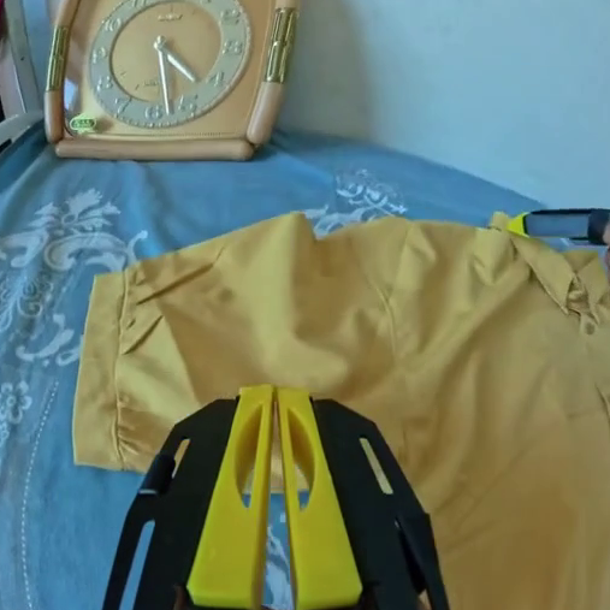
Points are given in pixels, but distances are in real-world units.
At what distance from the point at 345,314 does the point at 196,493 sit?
0.935ft

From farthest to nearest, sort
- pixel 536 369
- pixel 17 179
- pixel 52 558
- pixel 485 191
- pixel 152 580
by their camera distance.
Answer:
pixel 485 191
pixel 17 179
pixel 536 369
pixel 52 558
pixel 152 580

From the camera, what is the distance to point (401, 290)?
15.10 inches

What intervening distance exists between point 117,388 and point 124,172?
0.427 m

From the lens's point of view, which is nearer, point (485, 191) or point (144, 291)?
point (144, 291)

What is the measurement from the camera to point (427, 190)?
2.035 feet

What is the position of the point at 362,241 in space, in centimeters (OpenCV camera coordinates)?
(7.2, -8.1, 42.9)

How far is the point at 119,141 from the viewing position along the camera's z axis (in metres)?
0.556

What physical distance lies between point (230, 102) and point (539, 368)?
62.5 cm

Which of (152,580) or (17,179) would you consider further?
(17,179)

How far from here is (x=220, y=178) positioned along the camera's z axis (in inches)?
20.76

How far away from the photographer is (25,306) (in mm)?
307

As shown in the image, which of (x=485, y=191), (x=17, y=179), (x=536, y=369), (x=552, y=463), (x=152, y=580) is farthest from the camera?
(x=485, y=191)

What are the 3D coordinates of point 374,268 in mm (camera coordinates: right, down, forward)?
(83, -45, 407)

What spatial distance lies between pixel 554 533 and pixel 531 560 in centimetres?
4.2

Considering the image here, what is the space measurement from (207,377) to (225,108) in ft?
1.687

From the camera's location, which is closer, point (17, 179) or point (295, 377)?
point (295, 377)

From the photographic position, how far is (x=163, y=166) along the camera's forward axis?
0.546 m

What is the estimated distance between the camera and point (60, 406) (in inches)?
9.44

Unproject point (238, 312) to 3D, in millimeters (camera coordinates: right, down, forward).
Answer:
(-65, 6, 332)

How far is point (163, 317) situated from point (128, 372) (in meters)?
0.065

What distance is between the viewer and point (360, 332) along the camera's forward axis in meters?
0.330

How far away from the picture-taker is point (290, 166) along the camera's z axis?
0.583 metres
